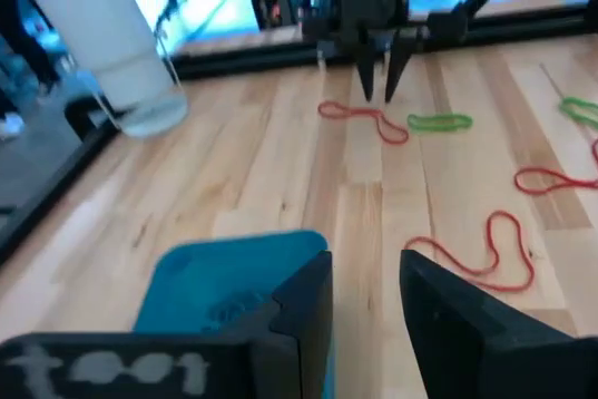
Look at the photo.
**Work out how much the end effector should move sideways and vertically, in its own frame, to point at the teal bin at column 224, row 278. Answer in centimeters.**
10.2 centimeters to the left / 10.1 centimeters down.

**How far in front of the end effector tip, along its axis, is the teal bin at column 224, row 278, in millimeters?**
Approx. 159 millimeters.

